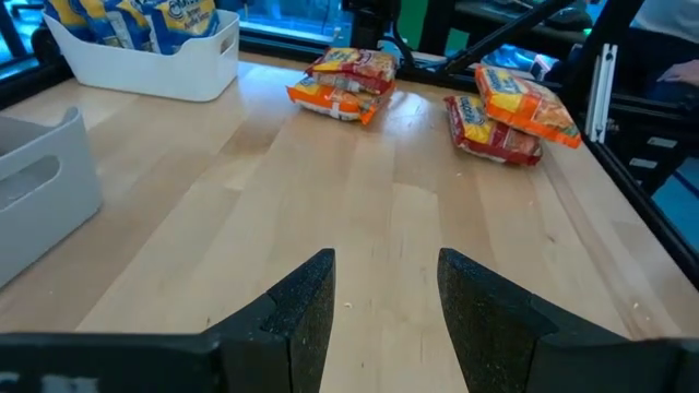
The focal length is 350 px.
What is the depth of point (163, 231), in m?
0.280
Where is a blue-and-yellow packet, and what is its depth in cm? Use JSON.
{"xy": [182, 20], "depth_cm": 41.2}
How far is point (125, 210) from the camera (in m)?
0.292
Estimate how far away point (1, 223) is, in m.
0.210
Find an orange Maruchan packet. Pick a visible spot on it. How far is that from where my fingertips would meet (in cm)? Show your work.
Where the fingertips would meet: pixel (385, 261), depth ≈ 11.0 cm
Orange Maruchan packet: pixel (522, 104), depth ≈ 39.7 cm
Ahead = object depth - fingertip depth = 39.7 - 11.0 = 28.7 cm
Right of the fingertips ≈ 18.2 cm
Down from the fingertips ≈ -12.7 cm
Distance = sqrt(ahead^2 + right^2 + down^2) = sqrt(28.7^2 + 18.2^2 + (-12.7)^2) = 36.3 cm
